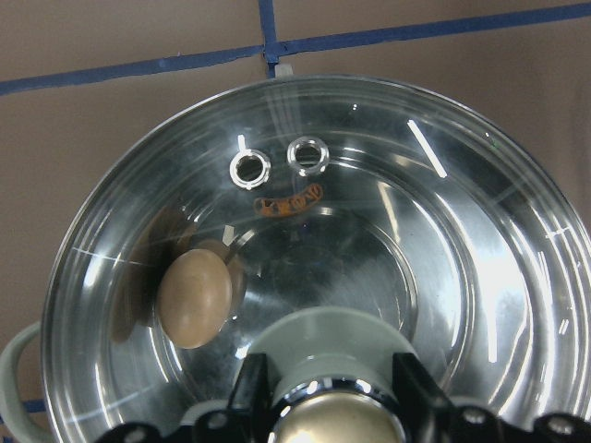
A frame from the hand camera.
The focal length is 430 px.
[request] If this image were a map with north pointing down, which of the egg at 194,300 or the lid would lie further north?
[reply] the egg
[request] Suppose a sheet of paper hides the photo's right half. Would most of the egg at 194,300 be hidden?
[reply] no
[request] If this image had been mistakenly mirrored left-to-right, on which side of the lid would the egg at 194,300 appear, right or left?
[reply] right
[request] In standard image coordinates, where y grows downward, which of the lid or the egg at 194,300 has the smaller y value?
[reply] the lid
